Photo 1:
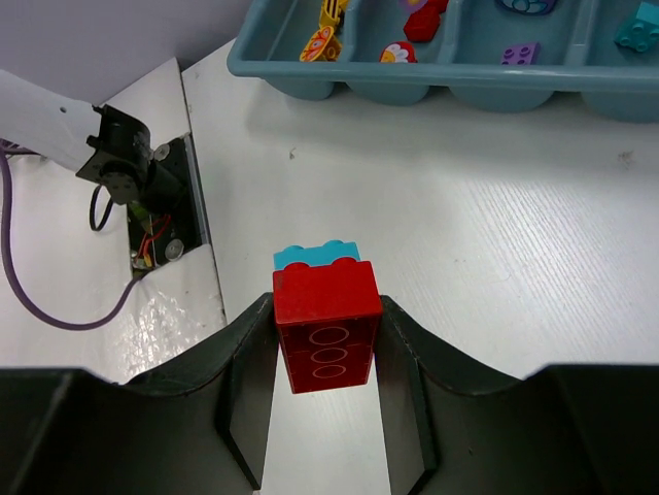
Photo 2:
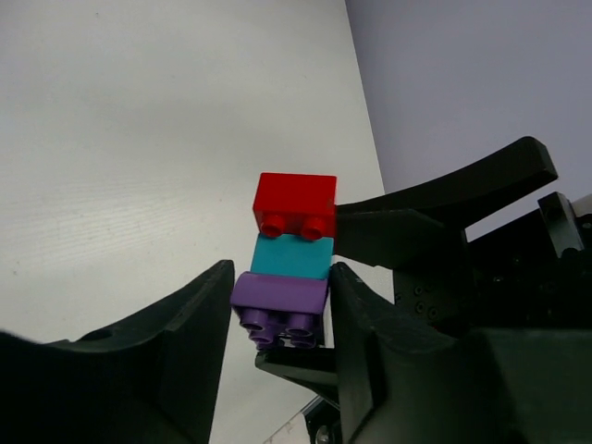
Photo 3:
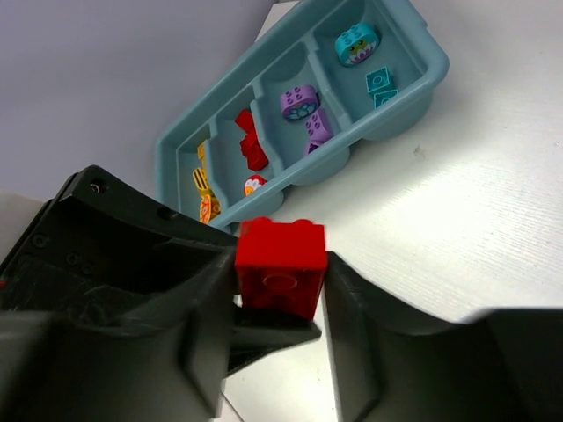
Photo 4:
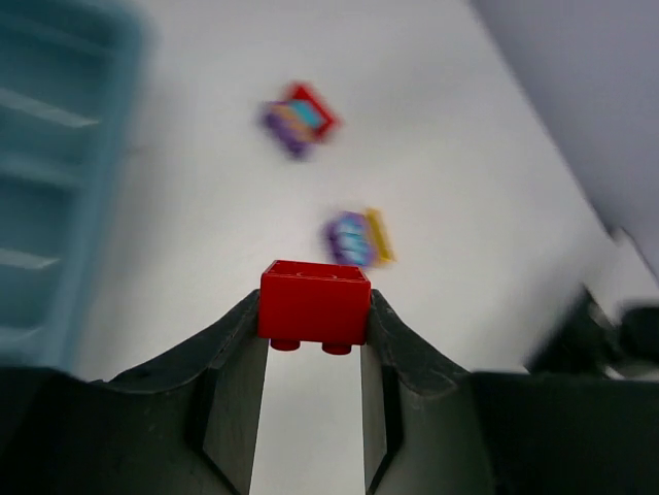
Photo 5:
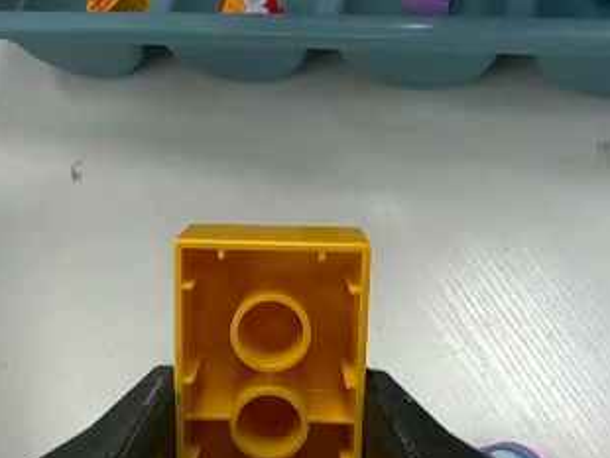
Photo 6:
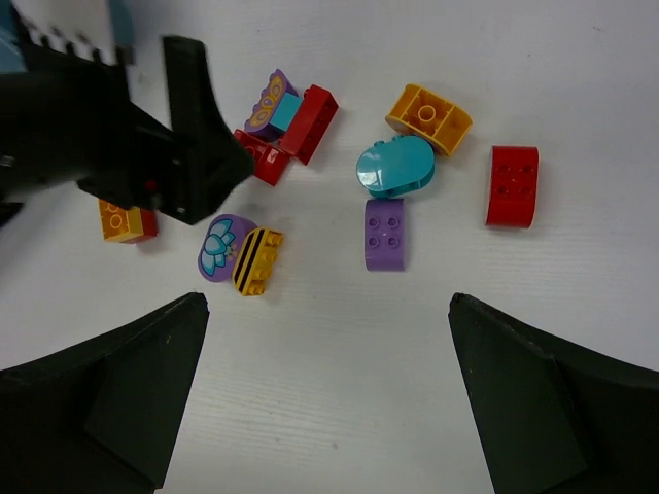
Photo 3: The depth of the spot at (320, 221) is 50.8 cm.
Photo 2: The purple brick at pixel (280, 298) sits 12.2 cm from the camera.
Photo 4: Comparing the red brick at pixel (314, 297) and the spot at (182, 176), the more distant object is the spot at (182, 176).
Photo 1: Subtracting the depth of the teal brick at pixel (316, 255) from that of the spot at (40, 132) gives 25.2 cm.
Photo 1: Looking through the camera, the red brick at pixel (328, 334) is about 12.8 cm away.
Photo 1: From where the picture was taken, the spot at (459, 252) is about 39.5 cm away.
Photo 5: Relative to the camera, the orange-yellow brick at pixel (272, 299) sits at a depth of 12.4 cm.
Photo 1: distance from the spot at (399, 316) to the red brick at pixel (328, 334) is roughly 2.5 cm
